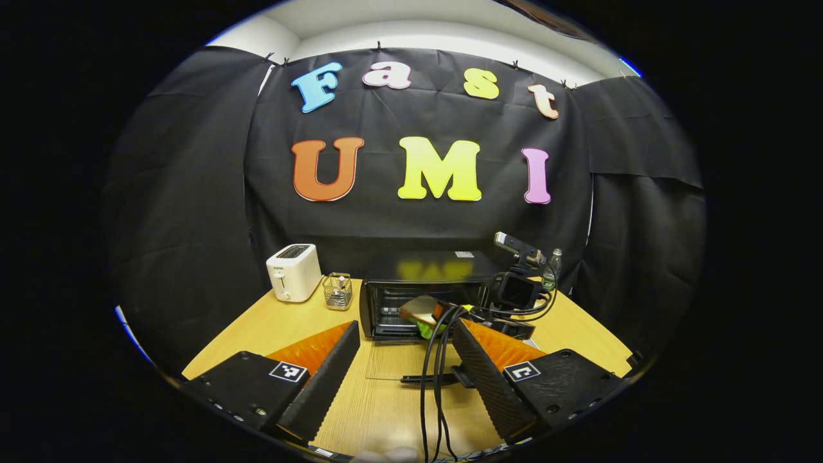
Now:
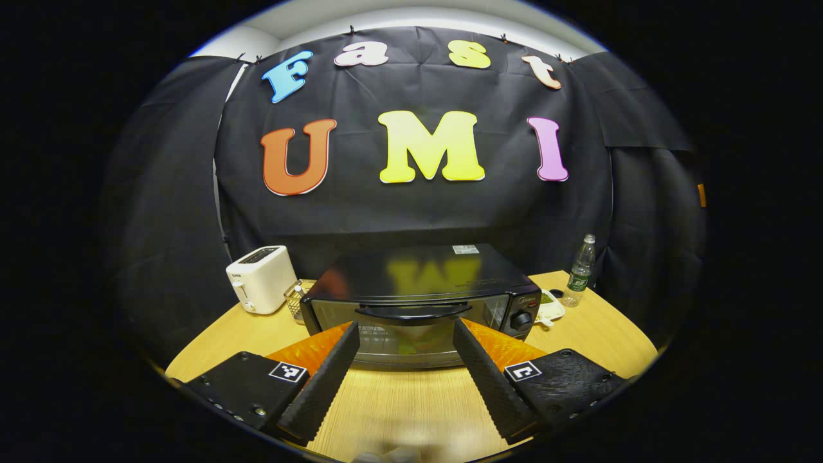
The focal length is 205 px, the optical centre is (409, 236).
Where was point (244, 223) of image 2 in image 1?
[270, 221]
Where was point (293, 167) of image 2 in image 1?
[323, 177]
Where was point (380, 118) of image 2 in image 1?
[401, 142]
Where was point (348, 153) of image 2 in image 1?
[372, 170]
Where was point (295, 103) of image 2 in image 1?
[325, 116]
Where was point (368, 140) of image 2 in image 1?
[389, 160]
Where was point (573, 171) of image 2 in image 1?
[555, 195]
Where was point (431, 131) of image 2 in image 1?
[441, 157]
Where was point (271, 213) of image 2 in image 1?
[298, 214]
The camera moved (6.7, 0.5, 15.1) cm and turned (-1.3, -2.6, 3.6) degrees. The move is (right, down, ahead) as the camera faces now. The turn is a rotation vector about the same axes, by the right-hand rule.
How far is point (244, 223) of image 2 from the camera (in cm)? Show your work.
Match in image 1: (270, 221)
Lens distortion: too large to triangulate
Estimated depth ~ 58.5 cm
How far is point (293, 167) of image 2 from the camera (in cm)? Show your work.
Match in image 1: (323, 177)
Lens distortion: too large to triangulate
Estimated depth ~ 56.1 cm
